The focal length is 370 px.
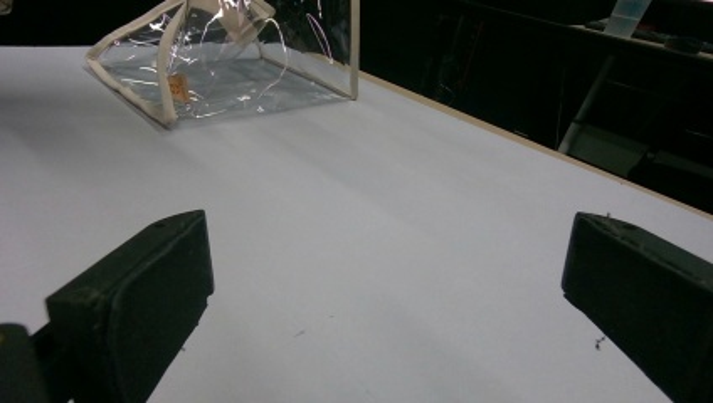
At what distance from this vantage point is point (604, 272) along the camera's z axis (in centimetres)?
8.1

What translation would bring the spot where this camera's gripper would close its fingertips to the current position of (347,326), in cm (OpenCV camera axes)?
(-1.3, 5.5, 7.2)

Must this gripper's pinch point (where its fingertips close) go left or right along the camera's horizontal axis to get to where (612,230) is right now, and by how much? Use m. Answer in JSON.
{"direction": "right", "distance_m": 0.048}

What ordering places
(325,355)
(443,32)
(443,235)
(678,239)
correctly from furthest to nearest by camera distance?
(443,32) → (678,239) → (443,235) → (325,355)

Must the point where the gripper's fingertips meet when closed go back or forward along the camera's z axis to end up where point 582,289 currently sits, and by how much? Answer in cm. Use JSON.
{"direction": "back", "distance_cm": 2.4}

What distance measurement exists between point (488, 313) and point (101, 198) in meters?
0.250

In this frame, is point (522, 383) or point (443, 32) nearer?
point (522, 383)

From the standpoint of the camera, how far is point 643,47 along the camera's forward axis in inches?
35.95

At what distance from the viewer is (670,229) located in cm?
32.0

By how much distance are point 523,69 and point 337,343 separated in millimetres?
1662

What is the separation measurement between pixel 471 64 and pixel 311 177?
5.805 feet

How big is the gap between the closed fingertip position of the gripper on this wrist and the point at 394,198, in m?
0.181

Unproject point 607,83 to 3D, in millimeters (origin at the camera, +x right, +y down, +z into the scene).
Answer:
(940, -445, 1346)

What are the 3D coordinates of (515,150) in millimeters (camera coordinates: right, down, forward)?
(185, -60, 420)

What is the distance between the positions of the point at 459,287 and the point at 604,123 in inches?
61.40

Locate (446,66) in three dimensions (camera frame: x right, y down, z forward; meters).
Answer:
(0.471, -0.702, 1.874)

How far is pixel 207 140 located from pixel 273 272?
0.173m

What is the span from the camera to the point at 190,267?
0.076 metres

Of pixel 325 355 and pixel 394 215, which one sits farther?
pixel 394 215

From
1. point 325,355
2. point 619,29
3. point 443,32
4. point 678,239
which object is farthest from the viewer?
point 443,32

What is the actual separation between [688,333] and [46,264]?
250mm

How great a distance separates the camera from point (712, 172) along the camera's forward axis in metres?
1.093

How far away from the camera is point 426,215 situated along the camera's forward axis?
0.279 meters

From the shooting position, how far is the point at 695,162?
44.80 inches

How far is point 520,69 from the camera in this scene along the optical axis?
155.2 cm

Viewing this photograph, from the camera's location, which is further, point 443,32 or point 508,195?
point 443,32

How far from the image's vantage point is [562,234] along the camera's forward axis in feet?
0.945
